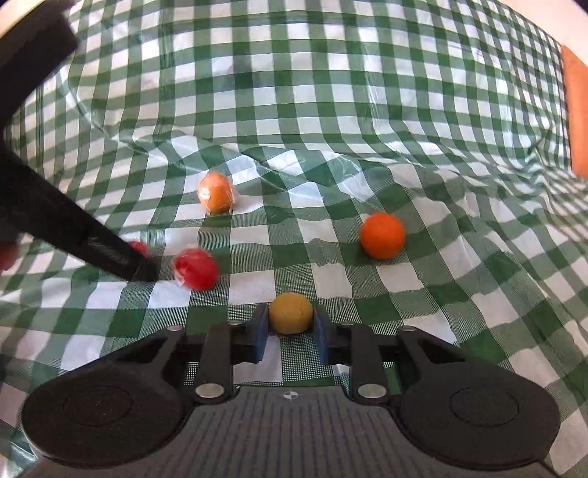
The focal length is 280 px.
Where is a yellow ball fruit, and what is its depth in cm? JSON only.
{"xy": [290, 313], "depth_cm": 13.3}
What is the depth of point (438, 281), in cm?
18.8
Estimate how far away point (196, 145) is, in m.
0.308
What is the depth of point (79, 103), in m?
0.310
